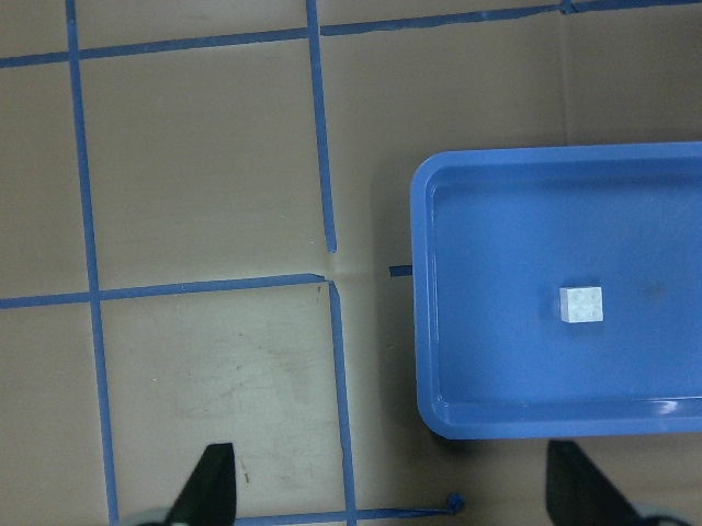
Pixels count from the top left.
From the wrist cam's point of view, where is the blue tray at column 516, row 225 relative to the gripper's aim, horizontally and vertically?
Options: 14 cm left; 6 cm down | 14 cm right; 6 cm up | 14 cm right; 6 cm down | 14 cm left; 6 cm up
14 cm right; 6 cm up
I need the approach-axis distance from the fingertips to the blue tray.
Options: 125 cm | 35 cm | 18 cm | 66 cm
35 cm
